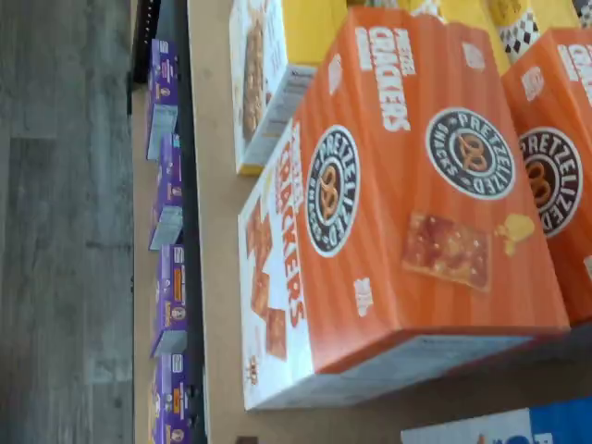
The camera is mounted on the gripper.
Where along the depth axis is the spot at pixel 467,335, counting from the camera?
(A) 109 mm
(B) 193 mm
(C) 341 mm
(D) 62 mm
(B) 193 mm
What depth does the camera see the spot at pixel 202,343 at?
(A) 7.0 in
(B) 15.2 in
(B) 15.2 in
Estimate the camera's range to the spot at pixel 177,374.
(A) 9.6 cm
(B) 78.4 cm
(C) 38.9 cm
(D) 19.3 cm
(B) 78.4 cm
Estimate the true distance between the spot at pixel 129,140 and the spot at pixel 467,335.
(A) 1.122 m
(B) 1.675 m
(A) 1.122 m
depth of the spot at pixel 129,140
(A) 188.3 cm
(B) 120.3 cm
(B) 120.3 cm
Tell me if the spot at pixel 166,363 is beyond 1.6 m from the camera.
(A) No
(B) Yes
(A) No
